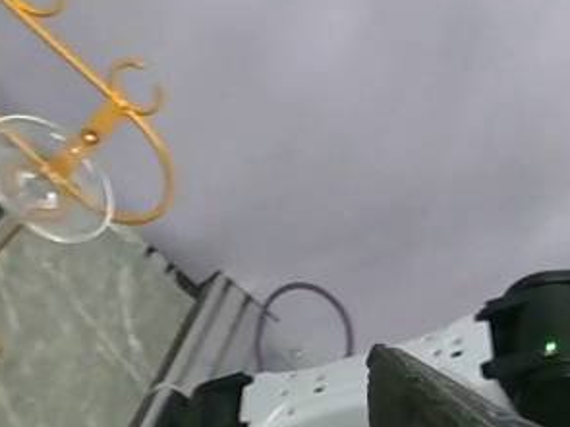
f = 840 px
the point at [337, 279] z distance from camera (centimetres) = 93.7
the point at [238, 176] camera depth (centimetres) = 89.5
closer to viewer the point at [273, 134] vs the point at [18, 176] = point at [18, 176]
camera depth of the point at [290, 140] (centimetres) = 85.5
